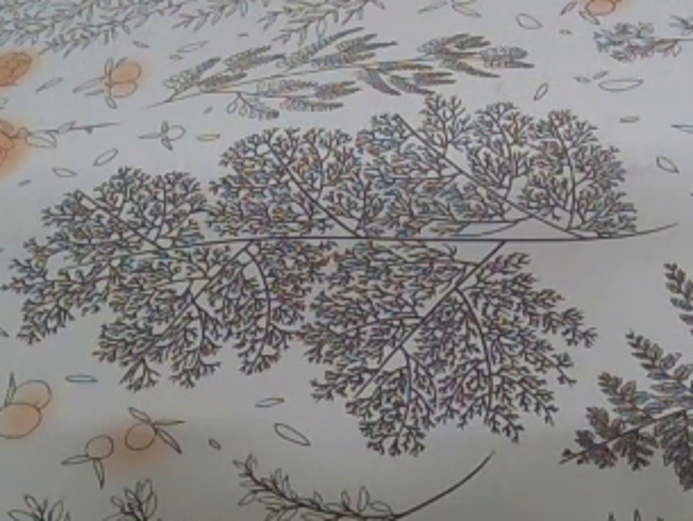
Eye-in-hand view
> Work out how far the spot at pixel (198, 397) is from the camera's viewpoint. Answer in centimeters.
The distance from the camera to the spot at pixel (198, 397) is 19.4cm.
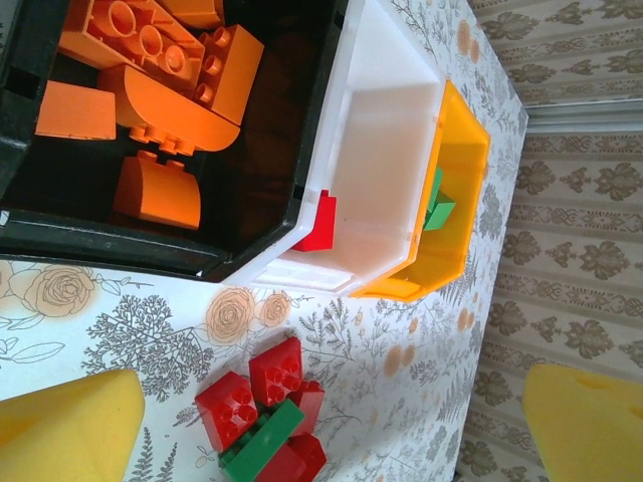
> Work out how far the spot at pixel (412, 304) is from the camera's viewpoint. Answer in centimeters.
The distance from the camera to the spot at pixel (412, 304) is 48.1cm.
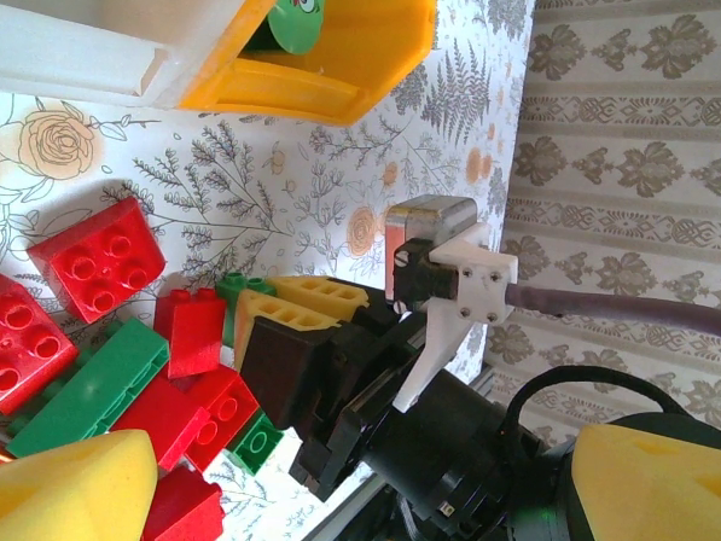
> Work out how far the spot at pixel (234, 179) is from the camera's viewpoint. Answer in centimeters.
The distance from the camera to the spot at pixel (234, 179) is 25.4cm.
